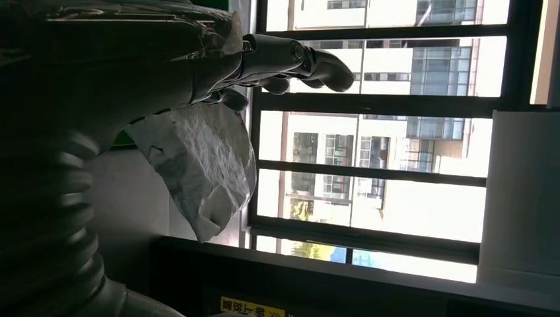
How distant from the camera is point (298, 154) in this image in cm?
258.2

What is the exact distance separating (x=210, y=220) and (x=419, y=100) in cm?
230.9

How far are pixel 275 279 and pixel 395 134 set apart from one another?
2212 millimetres

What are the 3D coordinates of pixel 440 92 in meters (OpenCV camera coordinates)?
(1.263, -0.541, 2.229)

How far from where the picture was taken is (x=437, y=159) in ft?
7.405

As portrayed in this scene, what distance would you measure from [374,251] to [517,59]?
1773 millimetres

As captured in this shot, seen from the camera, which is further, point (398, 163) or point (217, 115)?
point (398, 163)

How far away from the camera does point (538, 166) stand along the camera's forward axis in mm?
1751

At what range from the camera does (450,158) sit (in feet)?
7.321

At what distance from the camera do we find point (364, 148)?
2.416 meters

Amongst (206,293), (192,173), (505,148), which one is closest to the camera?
(192,173)

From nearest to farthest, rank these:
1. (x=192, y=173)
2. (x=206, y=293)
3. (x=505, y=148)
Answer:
(x=192, y=173) < (x=206, y=293) < (x=505, y=148)

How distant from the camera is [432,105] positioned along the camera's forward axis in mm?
2196

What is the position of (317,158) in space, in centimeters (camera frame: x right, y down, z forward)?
(33.1, -1.7, 253.4)

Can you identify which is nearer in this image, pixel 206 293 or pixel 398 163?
pixel 206 293

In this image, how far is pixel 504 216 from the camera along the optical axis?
178.5cm

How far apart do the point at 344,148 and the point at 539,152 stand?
1.280 meters

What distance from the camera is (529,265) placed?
1.746m

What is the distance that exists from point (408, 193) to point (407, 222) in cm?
24.1

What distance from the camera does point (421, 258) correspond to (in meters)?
2.262

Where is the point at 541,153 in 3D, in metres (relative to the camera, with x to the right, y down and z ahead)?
(1.621, -0.045, 1.752)

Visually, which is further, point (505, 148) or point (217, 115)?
point (505, 148)

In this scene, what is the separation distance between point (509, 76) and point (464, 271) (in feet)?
4.849
